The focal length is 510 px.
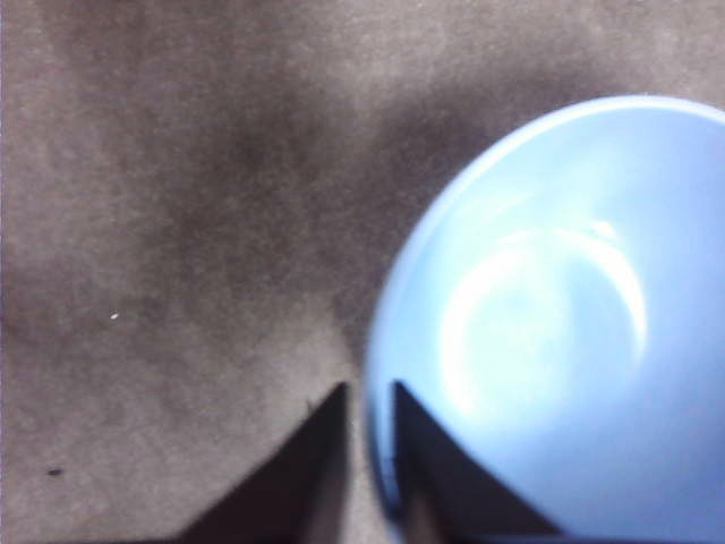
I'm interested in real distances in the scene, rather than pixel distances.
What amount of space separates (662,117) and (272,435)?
5.40 inches

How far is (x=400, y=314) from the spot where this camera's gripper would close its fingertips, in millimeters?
26

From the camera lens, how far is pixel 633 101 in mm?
119

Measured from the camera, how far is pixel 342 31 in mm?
161

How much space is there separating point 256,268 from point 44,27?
0.295 feet

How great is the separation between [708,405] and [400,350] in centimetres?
9.8

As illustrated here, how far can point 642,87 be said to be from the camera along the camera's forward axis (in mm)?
181

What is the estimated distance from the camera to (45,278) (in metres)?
0.15

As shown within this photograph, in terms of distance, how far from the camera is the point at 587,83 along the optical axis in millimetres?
177

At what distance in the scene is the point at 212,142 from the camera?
0.507 ft

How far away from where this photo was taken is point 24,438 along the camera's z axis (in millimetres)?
146

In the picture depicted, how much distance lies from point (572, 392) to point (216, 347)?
112 mm

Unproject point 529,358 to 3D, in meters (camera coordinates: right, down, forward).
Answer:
(0.050, 0.027, 0.163)

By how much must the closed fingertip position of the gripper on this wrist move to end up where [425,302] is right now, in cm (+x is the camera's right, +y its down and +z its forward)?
(1.5, -2.1, 2.7)

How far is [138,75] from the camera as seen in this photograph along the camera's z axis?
15.0 cm

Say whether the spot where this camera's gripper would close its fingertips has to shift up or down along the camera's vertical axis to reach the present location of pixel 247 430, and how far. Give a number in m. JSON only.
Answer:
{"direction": "down", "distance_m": 0.018}

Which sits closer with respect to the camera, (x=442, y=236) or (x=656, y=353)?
(x=442, y=236)

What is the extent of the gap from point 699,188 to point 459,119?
7.2 cm

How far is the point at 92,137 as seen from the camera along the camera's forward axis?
0.15 m

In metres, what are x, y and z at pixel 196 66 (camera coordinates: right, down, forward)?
(-0.052, -0.061, 0.153)

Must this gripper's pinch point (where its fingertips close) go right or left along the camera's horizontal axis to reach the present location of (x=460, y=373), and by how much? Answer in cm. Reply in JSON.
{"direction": "right", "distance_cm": 2.7}

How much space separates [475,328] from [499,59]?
89mm

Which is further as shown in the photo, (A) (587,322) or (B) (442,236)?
(A) (587,322)

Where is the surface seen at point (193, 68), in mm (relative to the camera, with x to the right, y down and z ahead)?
(-53, -61, 153)
